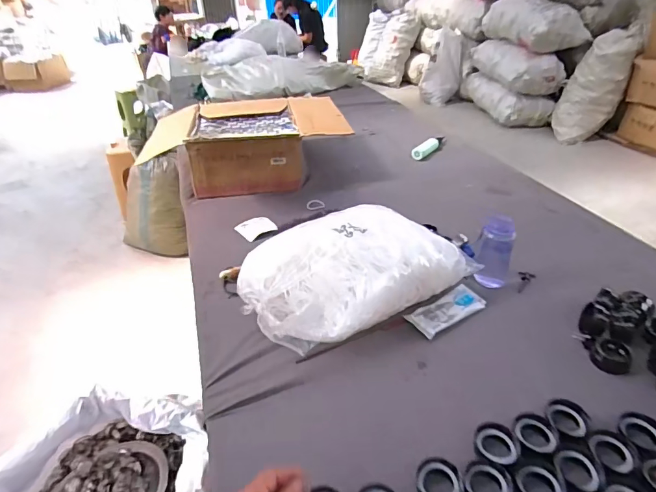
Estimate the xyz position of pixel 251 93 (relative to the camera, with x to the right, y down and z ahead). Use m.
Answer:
(-0.462, -0.917, 2.484)

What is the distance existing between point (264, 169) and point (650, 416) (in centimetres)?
123.2

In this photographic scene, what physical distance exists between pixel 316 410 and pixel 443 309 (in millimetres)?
369

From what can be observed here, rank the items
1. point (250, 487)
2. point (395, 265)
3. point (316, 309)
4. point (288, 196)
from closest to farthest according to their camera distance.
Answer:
point (250, 487) < point (316, 309) < point (395, 265) < point (288, 196)

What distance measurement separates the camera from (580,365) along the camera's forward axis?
0.855 m

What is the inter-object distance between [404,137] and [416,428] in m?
1.542

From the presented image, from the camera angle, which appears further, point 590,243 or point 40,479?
point 590,243

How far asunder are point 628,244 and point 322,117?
1096 millimetres

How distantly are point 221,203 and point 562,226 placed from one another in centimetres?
114.6

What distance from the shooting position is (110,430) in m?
1.209

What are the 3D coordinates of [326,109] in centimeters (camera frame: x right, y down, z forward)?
(-0.7, -56.8, 172.2)

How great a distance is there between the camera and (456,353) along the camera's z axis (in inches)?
33.47

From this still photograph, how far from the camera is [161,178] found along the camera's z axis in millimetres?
2222

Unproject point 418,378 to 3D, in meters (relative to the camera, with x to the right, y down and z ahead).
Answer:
(0.181, 0.265, 0.828)

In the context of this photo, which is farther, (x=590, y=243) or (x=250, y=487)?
(x=590, y=243)

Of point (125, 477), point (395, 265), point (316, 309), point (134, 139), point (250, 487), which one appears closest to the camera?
point (250, 487)

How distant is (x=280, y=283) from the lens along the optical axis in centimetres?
88.8

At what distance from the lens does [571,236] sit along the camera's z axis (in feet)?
4.316

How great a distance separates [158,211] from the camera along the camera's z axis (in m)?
2.298

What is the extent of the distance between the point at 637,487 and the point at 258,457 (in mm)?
606

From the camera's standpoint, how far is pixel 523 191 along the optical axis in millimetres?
1477

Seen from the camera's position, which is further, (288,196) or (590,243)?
(288,196)

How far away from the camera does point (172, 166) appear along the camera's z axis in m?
2.189
